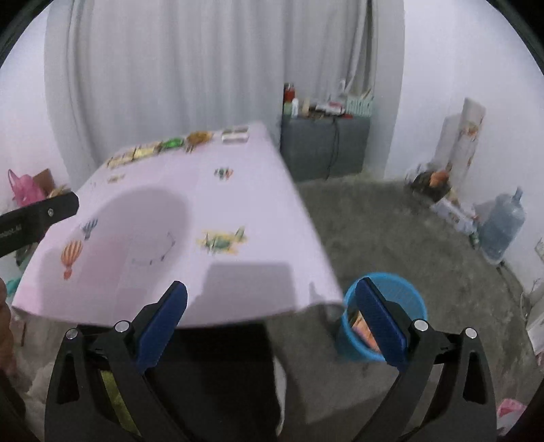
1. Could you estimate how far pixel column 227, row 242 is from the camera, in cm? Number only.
26.7
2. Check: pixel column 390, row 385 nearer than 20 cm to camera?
no
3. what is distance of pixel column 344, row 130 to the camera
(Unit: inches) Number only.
44.2
